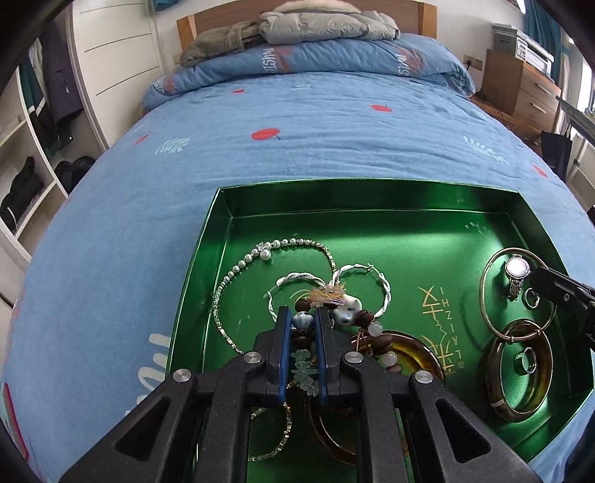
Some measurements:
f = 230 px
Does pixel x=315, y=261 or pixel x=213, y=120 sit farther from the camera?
pixel x=213, y=120

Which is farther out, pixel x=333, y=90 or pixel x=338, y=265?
pixel x=333, y=90

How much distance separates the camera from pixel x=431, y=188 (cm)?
16.5 centimetres

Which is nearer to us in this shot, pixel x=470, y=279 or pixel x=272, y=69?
pixel x=470, y=279

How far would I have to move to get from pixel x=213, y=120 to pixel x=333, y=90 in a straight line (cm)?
30.9 centimetres

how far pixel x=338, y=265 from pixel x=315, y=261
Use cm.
1.6 centimetres

